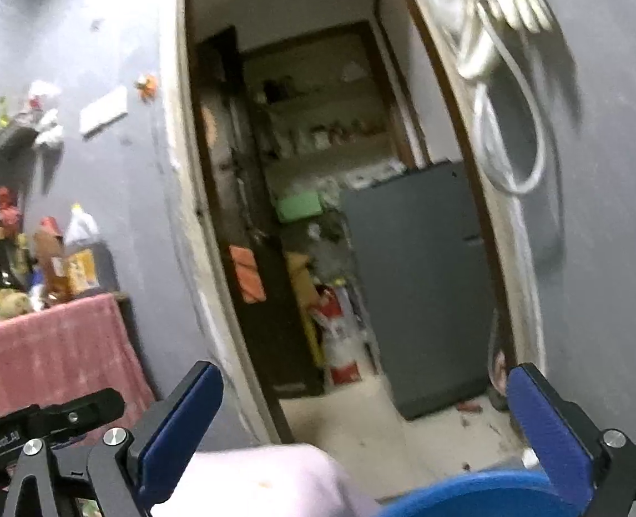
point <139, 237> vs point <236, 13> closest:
point <139, 237>
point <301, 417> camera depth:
1.43 m
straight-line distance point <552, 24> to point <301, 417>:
1.63 m
